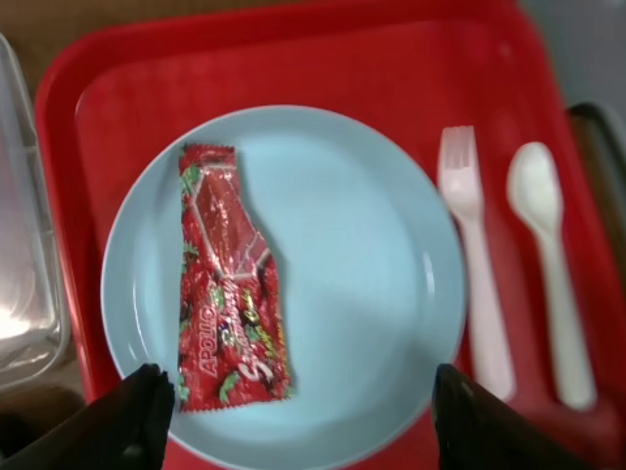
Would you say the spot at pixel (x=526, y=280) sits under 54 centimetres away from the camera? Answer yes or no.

yes

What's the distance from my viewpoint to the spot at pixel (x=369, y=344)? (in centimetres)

The camera is 23.2 centimetres from the spot at pixel (x=369, y=344).

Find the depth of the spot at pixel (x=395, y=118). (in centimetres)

Its depth is about 25.8 centimetres.

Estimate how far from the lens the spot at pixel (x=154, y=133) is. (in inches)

Close to 9.1 inches.

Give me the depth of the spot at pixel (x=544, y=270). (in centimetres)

Roughly 25.3 centimetres.

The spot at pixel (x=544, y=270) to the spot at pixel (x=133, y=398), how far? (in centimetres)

About 24.5 centimetres apart.

